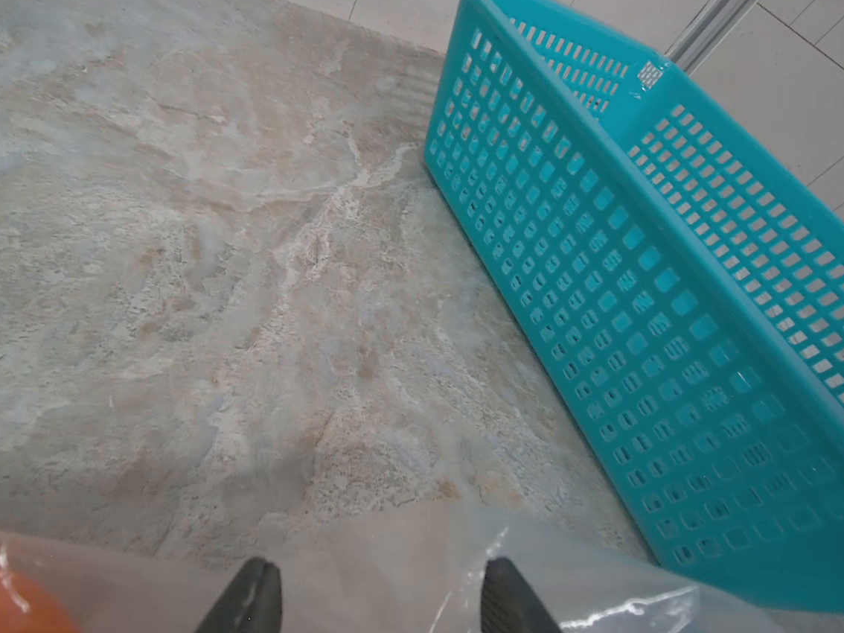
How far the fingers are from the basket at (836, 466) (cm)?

14.0 centimeters

